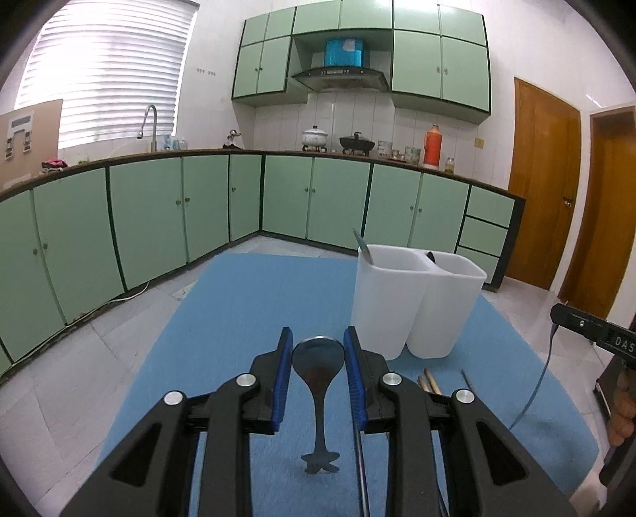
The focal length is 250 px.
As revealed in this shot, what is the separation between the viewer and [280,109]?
2.17m

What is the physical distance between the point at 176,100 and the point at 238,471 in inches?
88.25

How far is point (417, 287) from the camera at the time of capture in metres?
0.23

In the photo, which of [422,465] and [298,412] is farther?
[298,412]

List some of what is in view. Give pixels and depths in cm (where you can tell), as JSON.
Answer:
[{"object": "wooden door", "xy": [545, 179]}, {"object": "white two-compartment utensil holder", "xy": [413, 302], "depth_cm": 23.7}, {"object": "sink tap", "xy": [154, 134], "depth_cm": 121.7}, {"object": "blue mat", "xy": [239, 318], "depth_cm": 31.8}, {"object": "steel spoon", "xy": [318, 374], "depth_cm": 11.2}, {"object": "orange flask", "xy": [432, 145], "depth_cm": 141.2}]

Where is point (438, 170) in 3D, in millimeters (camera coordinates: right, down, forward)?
(828, -686, 1429)

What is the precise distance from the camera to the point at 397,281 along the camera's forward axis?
22.0cm

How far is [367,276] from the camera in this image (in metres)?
0.23

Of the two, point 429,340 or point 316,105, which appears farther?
point 316,105

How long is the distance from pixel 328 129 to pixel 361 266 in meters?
2.29

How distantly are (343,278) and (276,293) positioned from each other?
0.442ft

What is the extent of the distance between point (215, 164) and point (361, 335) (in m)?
1.59

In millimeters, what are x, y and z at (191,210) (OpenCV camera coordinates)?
(-796, -376, 1357)

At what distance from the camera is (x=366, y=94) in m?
1.81

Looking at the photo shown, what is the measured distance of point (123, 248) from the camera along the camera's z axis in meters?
0.97

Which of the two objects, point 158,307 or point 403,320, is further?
point 158,307

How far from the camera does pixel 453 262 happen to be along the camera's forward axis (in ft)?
0.92

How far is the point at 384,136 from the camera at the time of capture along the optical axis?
191.8cm
